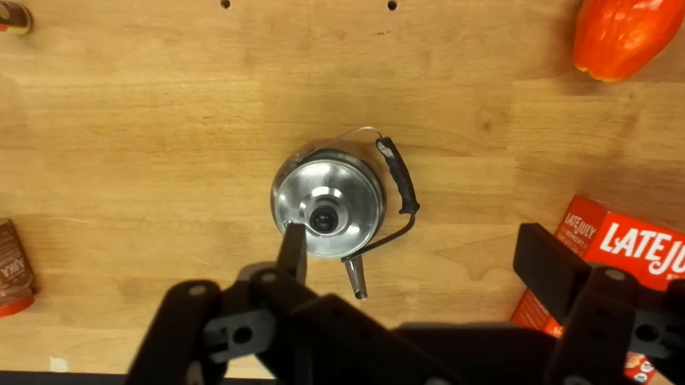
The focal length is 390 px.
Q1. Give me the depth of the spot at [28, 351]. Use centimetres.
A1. 51.8 cm

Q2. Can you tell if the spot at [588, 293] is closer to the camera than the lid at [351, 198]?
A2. yes

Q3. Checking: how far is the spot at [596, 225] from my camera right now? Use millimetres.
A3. 374 mm

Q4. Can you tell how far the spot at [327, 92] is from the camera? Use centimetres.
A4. 39.8 cm

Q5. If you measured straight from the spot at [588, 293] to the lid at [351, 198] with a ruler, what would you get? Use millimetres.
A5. 254 mm

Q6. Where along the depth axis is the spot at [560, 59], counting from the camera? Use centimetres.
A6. 38.0 cm

